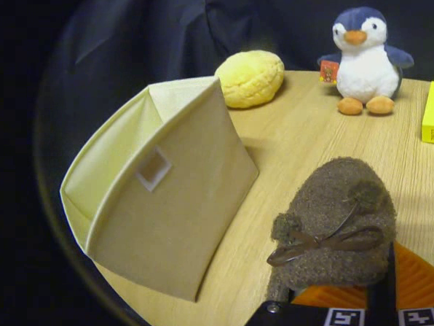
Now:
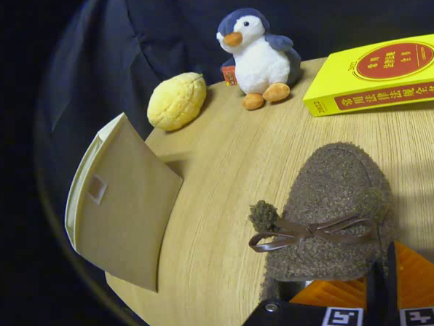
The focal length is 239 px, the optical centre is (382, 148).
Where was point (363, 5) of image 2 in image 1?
out of view
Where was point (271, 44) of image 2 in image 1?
[390, 56]
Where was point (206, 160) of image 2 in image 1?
[293, 156]
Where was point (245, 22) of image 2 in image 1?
[374, 24]
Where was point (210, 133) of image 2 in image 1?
[292, 126]
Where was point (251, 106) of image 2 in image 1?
[348, 111]
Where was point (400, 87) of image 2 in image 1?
out of view
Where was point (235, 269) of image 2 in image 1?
hidden
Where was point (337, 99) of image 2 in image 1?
out of view
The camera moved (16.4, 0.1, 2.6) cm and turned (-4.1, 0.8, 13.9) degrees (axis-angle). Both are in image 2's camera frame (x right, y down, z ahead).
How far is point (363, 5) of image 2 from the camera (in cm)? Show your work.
Match in image 1: out of view, so can't triangulate
Estimated depth ~ 48.5 cm
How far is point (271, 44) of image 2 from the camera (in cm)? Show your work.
Match in image 1: (390, 56)
Lens distortion: too large to triangulate
Estimated depth ~ 36.4 cm
